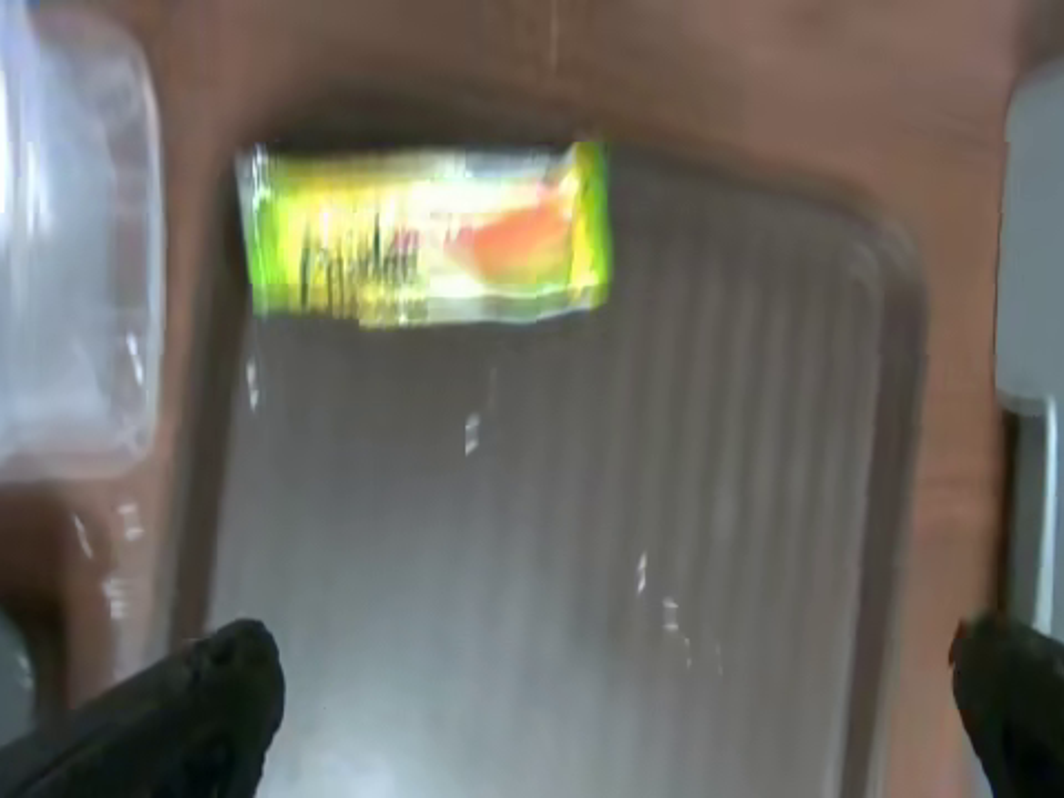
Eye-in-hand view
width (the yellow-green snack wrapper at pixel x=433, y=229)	7 centimeters.
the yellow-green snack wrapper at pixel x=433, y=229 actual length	13 centimeters.
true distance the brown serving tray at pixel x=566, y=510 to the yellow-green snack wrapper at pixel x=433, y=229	12 centimeters.
